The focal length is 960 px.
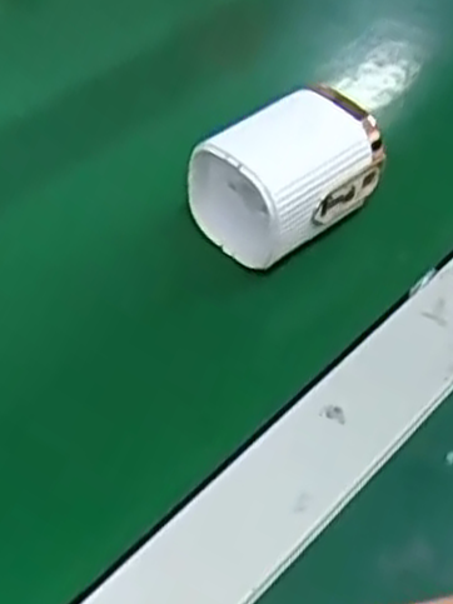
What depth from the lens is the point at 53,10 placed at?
2.513 feet

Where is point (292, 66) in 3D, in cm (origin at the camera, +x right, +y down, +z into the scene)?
(6.0, -21.3, 86.6)

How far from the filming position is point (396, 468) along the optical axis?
0.355 m

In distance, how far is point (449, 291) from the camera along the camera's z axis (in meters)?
0.415

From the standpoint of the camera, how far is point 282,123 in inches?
16.43

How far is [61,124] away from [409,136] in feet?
1.439

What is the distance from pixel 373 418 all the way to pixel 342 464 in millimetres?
26

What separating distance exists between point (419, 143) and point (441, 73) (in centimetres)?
8.7

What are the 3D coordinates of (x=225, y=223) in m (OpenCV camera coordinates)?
(0.000, -0.035, 0.430)

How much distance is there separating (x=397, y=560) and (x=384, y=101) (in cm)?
61.9

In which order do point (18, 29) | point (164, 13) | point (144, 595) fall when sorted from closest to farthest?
point (144, 595), point (18, 29), point (164, 13)

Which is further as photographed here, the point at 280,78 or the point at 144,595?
the point at 280,78

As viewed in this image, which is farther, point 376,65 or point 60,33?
point 376,65

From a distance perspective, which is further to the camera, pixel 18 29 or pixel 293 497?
pixel 18 29

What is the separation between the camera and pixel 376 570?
0.331 metres

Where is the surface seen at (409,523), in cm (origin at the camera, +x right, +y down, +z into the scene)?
(6.6, 7.9, 34.2)

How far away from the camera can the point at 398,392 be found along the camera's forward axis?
37.6cm

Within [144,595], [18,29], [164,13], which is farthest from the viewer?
[164,13]

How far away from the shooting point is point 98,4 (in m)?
0.797

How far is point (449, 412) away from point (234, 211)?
0.429ft

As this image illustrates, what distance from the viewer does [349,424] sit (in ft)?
1.196

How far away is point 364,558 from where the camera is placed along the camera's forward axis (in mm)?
333

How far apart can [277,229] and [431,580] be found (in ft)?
0.510
